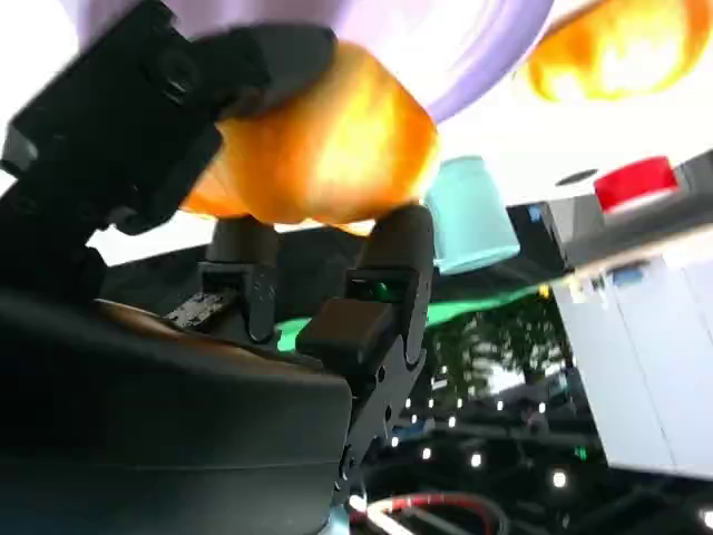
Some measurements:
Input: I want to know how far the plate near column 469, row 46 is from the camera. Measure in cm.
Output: 22.1 centimetres
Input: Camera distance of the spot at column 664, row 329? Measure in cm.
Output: 191.3 centimetres
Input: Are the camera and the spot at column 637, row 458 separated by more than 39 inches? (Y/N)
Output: Y
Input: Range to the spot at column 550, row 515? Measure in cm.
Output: 395.1 centimetres
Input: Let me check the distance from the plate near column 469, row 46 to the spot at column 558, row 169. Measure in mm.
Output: 354 millimetres
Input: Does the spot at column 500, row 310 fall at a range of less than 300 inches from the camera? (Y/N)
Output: Y
